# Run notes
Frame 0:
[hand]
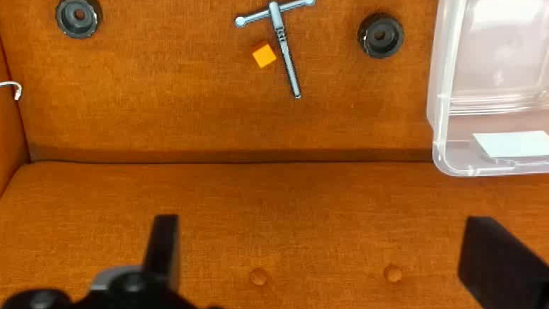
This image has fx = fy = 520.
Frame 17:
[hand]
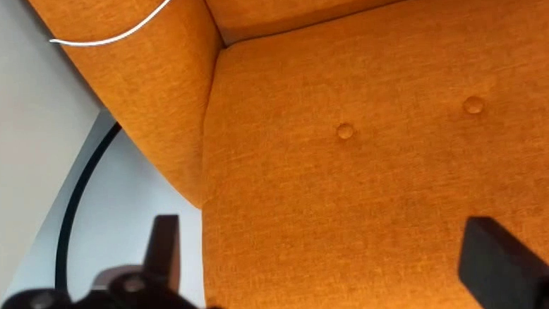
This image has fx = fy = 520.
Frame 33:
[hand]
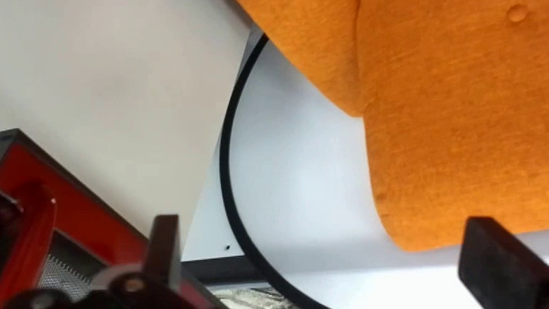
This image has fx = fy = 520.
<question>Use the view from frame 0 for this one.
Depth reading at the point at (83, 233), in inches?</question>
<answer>Approximately 27.3 inches.</answer>
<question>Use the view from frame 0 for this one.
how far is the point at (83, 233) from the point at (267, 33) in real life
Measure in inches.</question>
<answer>roughly 15.2 inches</answer>
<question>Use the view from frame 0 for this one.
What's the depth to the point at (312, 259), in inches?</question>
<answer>That's 26.3 inches.</answer>
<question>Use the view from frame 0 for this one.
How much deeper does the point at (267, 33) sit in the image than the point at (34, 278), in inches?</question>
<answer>The point at (267, 33) sits 4.9 inches further back.</answer>
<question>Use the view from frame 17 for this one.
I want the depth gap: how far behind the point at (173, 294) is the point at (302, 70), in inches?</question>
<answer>28.3 inches farther.</answer>
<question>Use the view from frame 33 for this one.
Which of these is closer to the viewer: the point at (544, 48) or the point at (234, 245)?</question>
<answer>The point at (544, 48) is nearer the lens.</answer>
